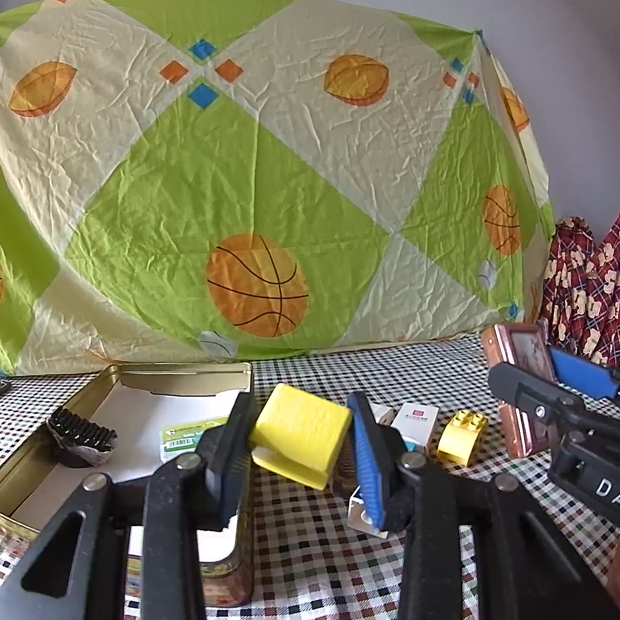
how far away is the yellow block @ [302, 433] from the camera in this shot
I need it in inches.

Around 3.9 in.

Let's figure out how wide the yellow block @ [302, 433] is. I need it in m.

Looks like 0.029 m.

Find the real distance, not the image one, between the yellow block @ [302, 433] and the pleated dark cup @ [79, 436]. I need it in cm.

It comes to 23.6 cm.

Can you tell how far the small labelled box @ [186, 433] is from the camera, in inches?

About 10.2 in.

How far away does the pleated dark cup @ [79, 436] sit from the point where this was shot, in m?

That's 0.215 m.

